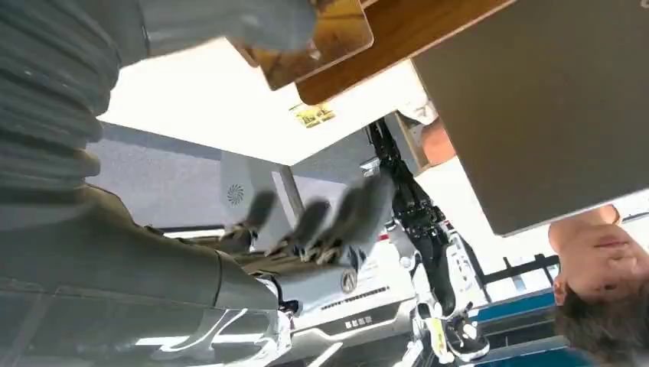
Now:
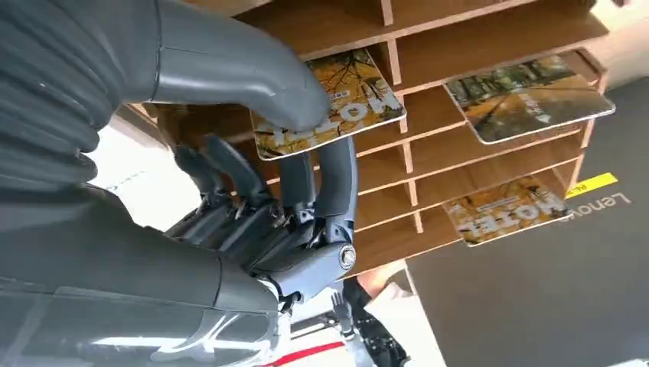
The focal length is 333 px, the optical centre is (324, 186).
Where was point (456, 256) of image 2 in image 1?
[493, 81]
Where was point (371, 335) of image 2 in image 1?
[413, 225]
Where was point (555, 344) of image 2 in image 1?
[619, 157]
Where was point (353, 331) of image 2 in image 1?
[394, 222]
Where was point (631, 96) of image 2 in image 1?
out of view
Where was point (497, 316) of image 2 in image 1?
[543, 139]
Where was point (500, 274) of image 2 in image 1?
[549, 90]
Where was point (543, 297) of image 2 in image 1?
[608, 107]
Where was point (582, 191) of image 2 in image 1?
out of view
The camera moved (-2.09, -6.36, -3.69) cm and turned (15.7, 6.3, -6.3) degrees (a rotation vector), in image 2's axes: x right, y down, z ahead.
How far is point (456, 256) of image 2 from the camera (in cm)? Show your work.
In image 1: (493, 81)
Lens distortion: small
Corrected for the turn = (493, 81) rotated by (-15.7, -6.3, 6.3) degrees = (448, 193)
Parallax in y = 193 - 256 = -63 px
Pixels from centre = 193 - 186 = 7 px
Depth = (focal length * move down - pixels from centre * move ahead) / parallax = (333 * (-6.36) - 7 * (-3.69)) / (-63) = (-2117.88 - (-25.83)) / (-63) = -2092.05 / (-63) = 33.2 cm
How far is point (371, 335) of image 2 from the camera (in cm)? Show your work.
In image 1: (413, 225)
Lens distortion: small
Corrected for the turn = (413, 225) rotated by (-15.7, -6.3, 6.3) degrees = (370, 329)
Parallax in y = 329 - 335 = -6 px, too small to triangulate
Depth: about 194.8 cm
